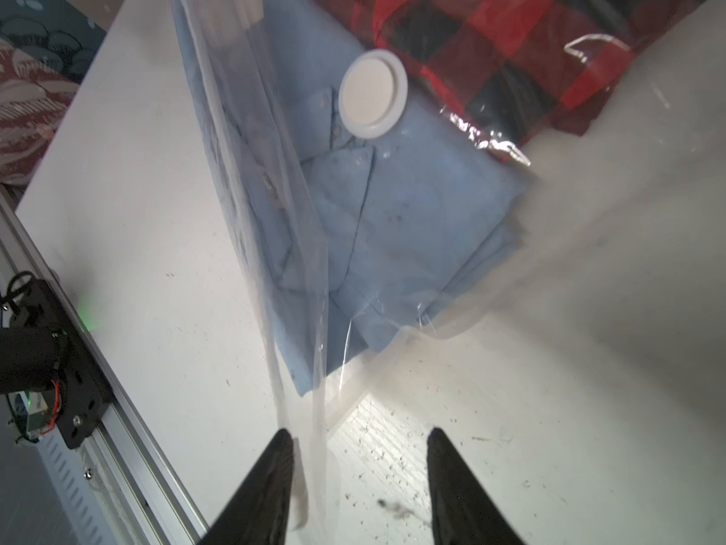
I want to know how far the round white valve at (374, 95) is from the folded light-blue shirt at (413, 212). Write numbers in words. -> Seven centimetres.
The spot at pixel (687, 249) is how far from the spot at pixel (559, 474)? Write numbers in words. -> Thirteen centimetres.
So how far is the spot at pixel (316, 80) from the spot at pixel (642, 235)? Write numbers in words. -> Twenty-two centimetres.
how far away is the folded light-blue shirt at (413, 212) from the camera in this shot
Write numbers in words. -> Nineteen centimetres.
What's the 3D distance the spot at pixel (529, 419) to the spot at pixel (122, 349)? Write numbers in words. -> Thirty-seven centimetres.
